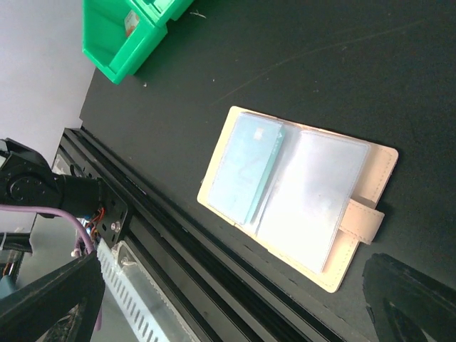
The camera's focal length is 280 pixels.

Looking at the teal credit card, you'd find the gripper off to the left in this shot.
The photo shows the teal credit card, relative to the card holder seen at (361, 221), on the left.
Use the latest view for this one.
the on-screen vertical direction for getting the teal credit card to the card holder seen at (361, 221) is down
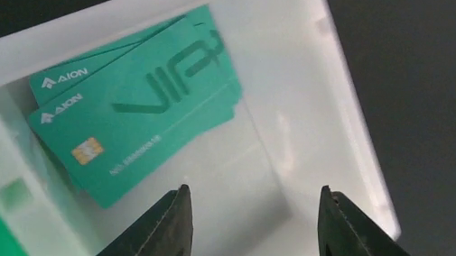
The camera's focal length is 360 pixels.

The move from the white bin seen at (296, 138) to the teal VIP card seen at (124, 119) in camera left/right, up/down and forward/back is 8.2 cm left, 1.1 cm up and 1.4 cm back.
